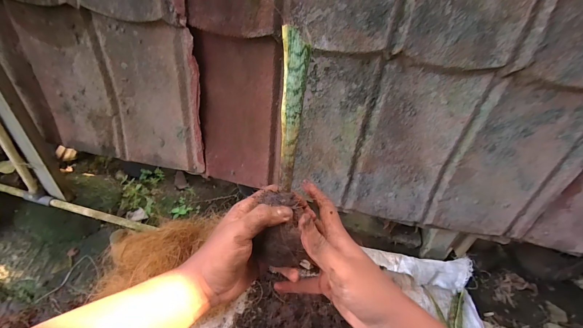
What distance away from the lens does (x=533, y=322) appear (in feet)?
2.68

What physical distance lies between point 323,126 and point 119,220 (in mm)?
658

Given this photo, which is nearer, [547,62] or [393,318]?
[393,318]

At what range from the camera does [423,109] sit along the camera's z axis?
22.49 inches

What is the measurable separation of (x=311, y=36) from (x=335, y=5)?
6.4 cm

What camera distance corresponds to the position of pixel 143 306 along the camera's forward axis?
0.25 meters

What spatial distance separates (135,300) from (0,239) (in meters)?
0.89

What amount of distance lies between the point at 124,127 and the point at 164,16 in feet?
1.08

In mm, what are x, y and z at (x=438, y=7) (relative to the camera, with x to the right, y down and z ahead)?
(236, -251, 454)

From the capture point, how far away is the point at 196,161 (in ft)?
2.45

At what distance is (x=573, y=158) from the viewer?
1.805 ft

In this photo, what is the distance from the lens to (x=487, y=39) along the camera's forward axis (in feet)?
1.52

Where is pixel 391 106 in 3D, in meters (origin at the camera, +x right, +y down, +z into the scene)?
(0.200, -0.116, 0.569)

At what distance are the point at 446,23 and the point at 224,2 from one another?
377 millimetres

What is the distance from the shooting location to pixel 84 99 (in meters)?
0.70

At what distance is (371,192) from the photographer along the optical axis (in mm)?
696

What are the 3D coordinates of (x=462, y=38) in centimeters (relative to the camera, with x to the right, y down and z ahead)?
(28.2, -20.8, 46.9)

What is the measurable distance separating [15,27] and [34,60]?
0.235 ft

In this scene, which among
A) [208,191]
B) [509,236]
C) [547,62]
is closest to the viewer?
[547,62]

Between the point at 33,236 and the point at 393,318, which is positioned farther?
the point at 33,236

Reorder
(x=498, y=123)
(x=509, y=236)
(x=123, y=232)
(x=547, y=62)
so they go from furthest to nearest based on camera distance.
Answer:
1. (x=123, y=232)
2. (x=509, y=236)
3. (x=498, y=123)
4. (x=547, y=62)

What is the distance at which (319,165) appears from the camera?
69.1 cm

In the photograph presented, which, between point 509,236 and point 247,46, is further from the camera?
point 509,236
